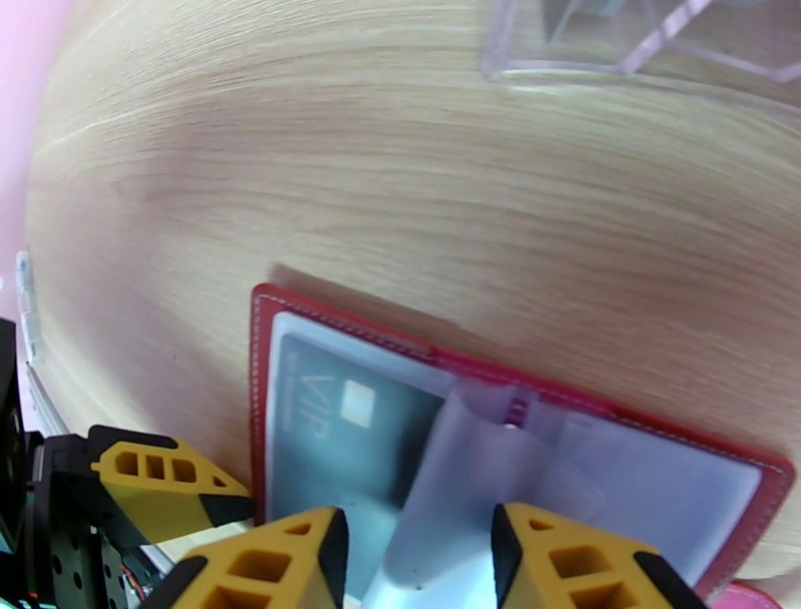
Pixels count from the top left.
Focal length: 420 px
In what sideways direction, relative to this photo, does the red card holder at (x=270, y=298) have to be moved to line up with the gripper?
right
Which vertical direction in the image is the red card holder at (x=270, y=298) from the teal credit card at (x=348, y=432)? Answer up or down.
up
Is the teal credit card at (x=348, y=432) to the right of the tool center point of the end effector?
no
